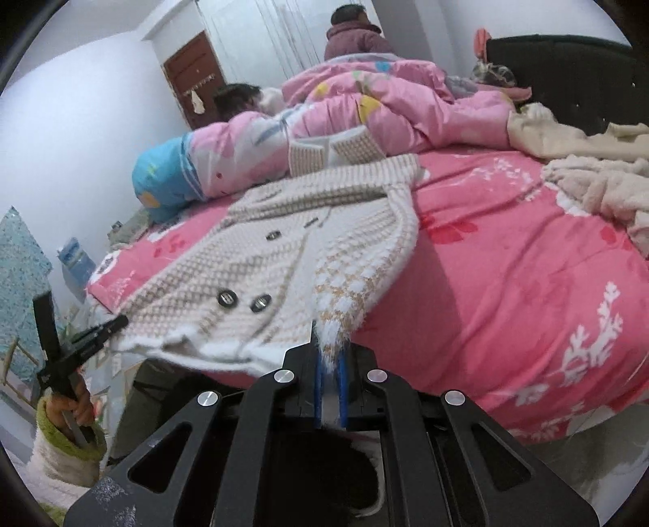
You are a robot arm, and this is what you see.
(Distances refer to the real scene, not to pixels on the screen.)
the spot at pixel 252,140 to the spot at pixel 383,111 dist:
377 millimetres
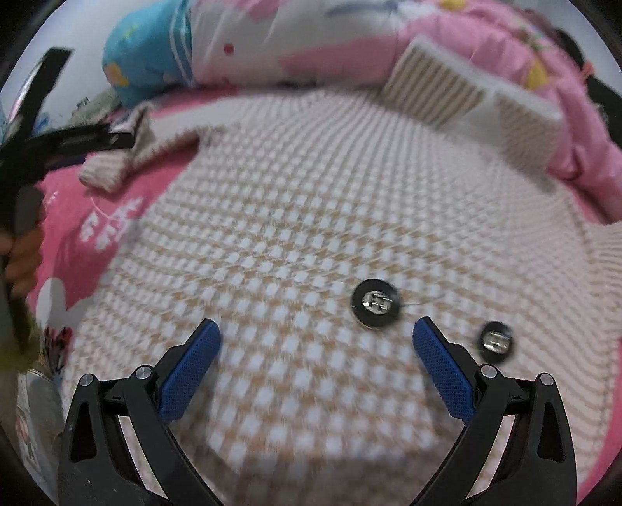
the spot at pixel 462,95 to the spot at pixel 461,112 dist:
24 millimetres
